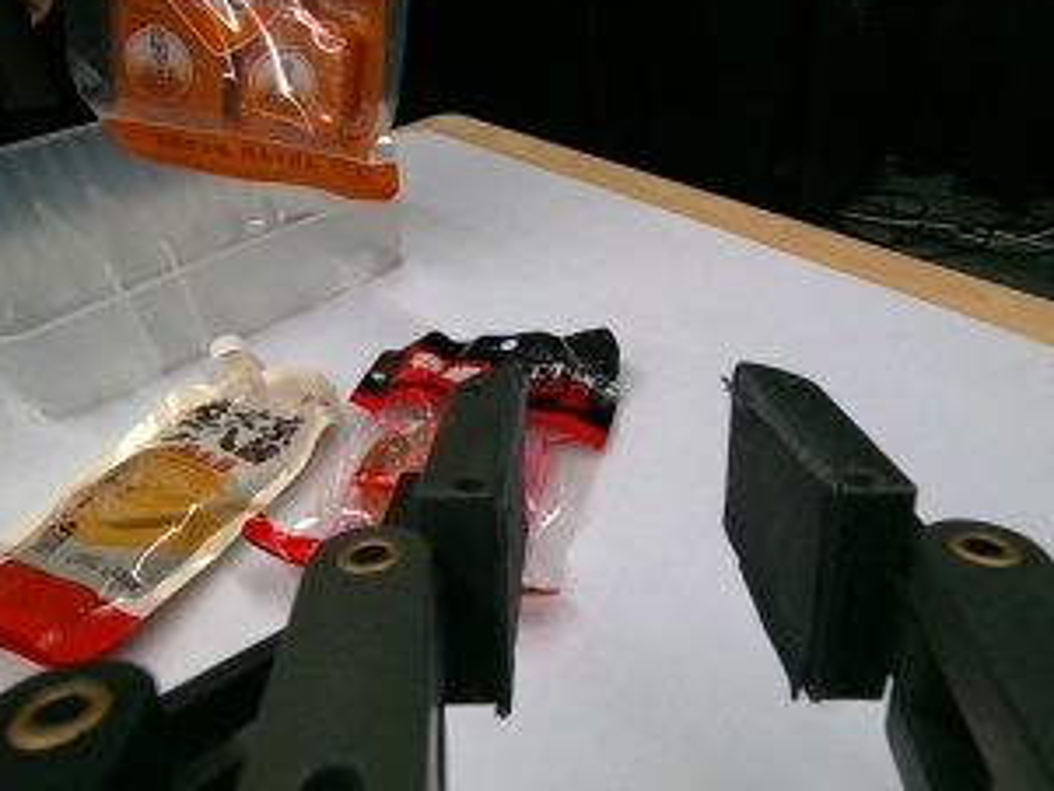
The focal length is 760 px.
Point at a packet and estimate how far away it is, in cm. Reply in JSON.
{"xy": [96, 558], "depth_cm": 26.1}
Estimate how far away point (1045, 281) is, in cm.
162.4
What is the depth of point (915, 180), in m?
2.058
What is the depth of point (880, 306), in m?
0.387
